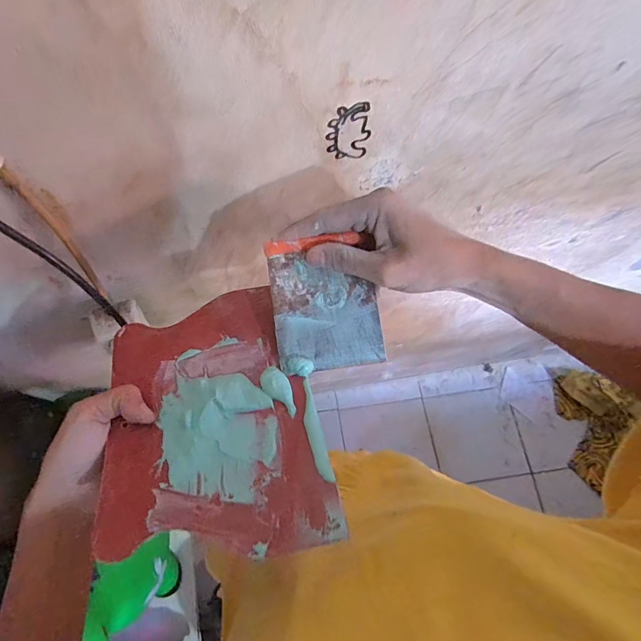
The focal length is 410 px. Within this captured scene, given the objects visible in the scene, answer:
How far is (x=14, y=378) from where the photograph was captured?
2.109ft

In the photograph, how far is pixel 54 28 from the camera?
226 millimetres

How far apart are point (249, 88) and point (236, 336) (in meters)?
0.173

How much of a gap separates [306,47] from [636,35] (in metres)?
0.240

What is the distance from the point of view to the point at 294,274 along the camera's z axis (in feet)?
1.028

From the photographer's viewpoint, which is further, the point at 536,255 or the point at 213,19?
the point at 536,255

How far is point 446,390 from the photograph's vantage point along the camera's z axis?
1.486 metres

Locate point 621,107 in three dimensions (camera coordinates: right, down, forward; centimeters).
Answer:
(25.9, -18.1, 39.1)

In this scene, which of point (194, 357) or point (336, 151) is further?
point (336, 151)

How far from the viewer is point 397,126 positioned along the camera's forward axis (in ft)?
1.145

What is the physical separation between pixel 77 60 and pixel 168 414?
0.225 meters

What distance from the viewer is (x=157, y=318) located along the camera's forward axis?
564 millimetres

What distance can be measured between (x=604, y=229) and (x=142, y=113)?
1.972ft

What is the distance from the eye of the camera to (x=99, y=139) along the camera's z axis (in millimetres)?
302

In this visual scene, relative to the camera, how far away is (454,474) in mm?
1400

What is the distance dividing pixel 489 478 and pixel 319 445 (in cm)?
136.8

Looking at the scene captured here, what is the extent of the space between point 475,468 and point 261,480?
1361mm

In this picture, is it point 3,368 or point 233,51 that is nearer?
point 233,51

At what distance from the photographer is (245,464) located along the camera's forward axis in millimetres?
246

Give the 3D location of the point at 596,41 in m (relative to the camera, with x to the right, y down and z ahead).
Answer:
(0.191, -0.193, 0.319)

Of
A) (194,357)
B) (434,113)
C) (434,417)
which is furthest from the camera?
(434,417)

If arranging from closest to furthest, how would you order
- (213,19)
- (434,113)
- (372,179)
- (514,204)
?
(213,19) → (434,113) → (372,179) → (514,204)

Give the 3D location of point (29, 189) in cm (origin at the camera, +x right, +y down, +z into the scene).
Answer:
(-23.6, -10.4, 31.9)
